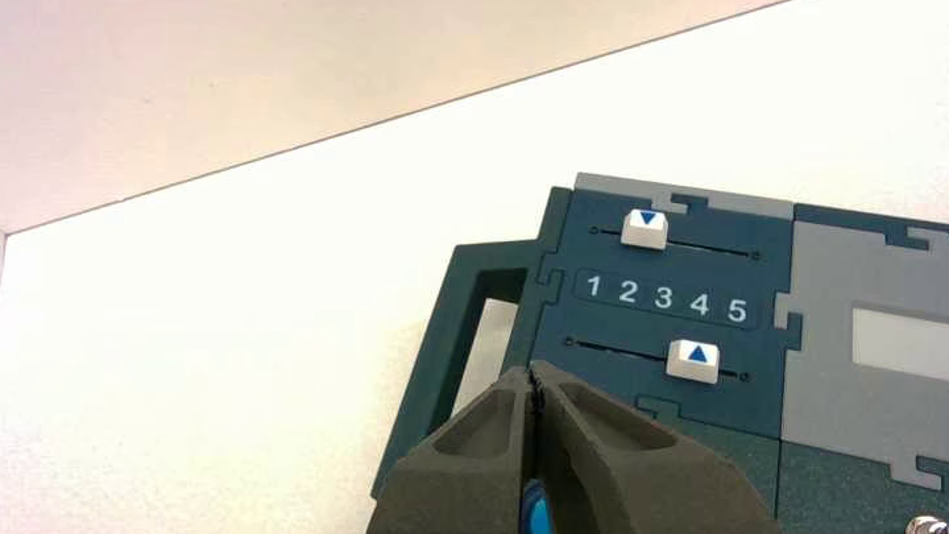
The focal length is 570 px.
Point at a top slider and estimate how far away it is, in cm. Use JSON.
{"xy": [646, 227], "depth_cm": 24.4}
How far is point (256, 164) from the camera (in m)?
0.439
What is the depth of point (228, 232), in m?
0.410
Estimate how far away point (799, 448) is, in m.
0.210
